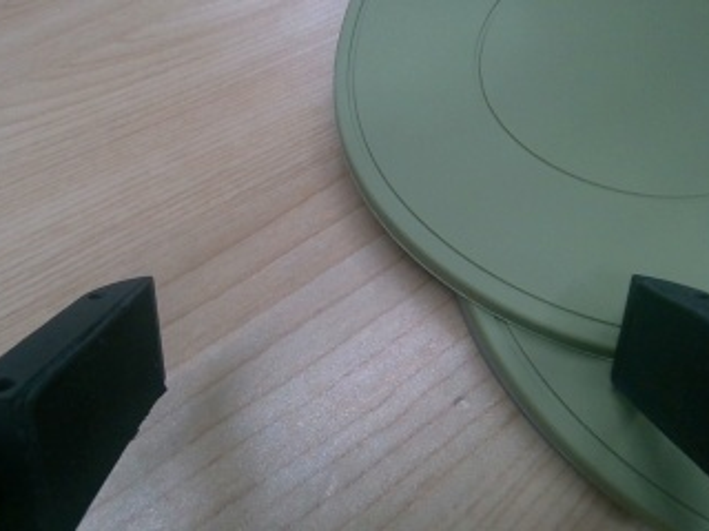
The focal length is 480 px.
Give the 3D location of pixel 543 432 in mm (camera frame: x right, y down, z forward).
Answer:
(40, 35, 103)

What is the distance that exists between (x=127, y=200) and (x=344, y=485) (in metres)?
0.098

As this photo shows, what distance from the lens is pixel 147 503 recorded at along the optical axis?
3.95 inches

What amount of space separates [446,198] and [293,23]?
108 millimetres

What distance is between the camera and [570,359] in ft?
0.321

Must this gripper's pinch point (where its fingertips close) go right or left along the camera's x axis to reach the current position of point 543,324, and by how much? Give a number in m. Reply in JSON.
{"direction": "right", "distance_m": 0.034}

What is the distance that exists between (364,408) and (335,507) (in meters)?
0.021

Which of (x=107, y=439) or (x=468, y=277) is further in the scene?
(x=468, y=277)

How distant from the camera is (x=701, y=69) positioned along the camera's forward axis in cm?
12.6

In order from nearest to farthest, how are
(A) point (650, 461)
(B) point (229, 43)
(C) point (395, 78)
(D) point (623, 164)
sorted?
(A) point (650, 461)
(D) point (623, 164)
(C) point (395, 78)
(B) point (229, 43)

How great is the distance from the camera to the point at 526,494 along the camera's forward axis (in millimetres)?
101

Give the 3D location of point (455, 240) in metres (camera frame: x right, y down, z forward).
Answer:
(0.023, -0.006, 0.112)

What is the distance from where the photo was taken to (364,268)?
12.6cm

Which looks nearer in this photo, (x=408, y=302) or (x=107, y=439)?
(x=107, y=439)

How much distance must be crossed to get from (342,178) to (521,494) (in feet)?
0.298

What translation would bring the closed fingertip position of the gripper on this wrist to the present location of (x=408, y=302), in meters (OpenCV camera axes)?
(0.009, 0.002, 0.007)

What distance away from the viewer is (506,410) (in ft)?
0.356

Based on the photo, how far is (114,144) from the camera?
0.483ft

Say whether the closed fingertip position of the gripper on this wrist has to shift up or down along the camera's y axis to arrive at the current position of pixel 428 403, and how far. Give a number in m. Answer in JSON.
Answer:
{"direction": "down", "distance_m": 0.024}

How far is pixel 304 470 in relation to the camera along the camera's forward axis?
0.103 metres

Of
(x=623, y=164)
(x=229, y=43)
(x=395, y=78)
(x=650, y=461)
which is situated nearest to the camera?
(x=650, y=461)

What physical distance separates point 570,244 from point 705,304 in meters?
0.028

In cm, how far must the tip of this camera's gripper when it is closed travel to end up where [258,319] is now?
3.0

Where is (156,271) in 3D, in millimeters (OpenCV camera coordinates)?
(-53, 1, 126)

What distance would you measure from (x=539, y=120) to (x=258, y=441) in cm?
9.9

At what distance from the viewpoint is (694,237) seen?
99mm

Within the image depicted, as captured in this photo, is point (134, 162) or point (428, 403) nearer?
point (428, 403)
